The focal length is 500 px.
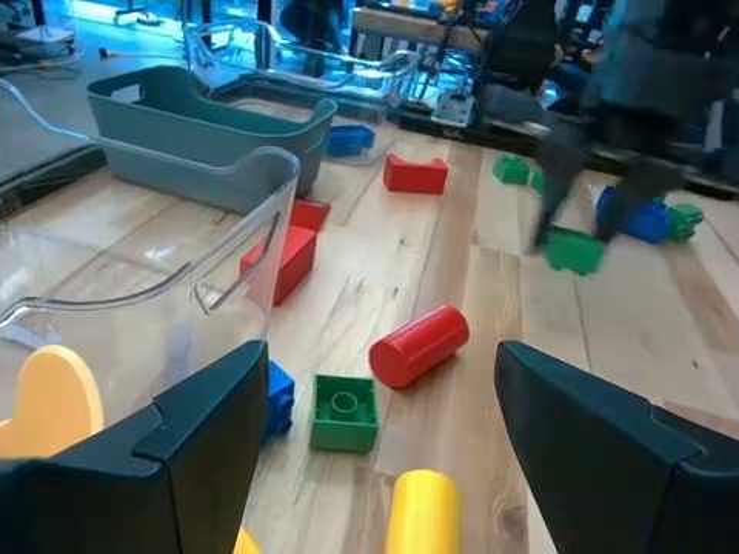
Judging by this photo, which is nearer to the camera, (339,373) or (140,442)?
(140,442)

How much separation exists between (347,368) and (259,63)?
1.913 ft

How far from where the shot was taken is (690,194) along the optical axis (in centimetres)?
66.4

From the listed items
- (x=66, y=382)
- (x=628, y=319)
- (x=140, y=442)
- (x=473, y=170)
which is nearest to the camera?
(x=140, y=442)

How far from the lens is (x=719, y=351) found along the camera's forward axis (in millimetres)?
370

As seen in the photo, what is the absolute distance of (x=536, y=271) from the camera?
0.428m

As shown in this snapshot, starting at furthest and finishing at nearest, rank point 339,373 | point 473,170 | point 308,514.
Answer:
1. point 473,170
2. point 339,373
3. point 308,514

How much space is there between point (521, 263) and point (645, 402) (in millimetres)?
367

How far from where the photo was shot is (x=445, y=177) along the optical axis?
53.0cm

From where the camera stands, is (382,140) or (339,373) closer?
(339,373)

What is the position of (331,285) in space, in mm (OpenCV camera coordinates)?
(-28, 6, 361)

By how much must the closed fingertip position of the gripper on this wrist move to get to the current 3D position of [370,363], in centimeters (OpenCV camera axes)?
(-0.3, 3.0, 17.8)

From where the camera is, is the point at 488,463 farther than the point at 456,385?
No

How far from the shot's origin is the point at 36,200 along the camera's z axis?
0.394 m

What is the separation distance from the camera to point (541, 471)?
0.089m

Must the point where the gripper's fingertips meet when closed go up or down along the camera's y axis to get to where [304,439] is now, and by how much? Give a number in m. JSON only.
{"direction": "down", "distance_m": 0.060}

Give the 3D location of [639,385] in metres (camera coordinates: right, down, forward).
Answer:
(0.169, 0.068, 0.322)

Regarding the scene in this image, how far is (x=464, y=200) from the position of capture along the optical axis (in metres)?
0.532

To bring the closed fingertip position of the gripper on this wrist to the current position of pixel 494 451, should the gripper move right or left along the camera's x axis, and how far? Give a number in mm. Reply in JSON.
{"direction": "right", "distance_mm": 61}

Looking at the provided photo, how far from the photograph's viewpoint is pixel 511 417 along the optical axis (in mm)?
99

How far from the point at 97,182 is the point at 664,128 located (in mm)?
446

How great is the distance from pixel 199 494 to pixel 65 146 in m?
0.473

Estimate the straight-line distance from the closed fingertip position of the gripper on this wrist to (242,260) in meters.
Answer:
0.124

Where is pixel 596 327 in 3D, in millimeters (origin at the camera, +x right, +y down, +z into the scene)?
(164, 36, 372)

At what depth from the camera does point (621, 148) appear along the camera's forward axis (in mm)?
332

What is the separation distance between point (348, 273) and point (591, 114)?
0.197 metres
